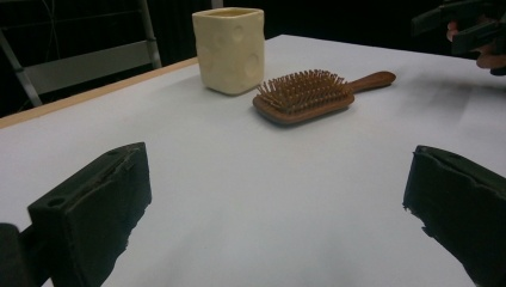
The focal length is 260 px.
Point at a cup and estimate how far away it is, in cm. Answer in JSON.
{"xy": [227, 26], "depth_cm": 33.2}
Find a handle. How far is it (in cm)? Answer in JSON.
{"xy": [380, 79], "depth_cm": 39.9}
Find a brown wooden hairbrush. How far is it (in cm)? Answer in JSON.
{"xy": [302, 95], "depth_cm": 32.6}
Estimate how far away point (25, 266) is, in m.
0.049
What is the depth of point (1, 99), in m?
1.476
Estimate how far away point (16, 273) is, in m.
0.047
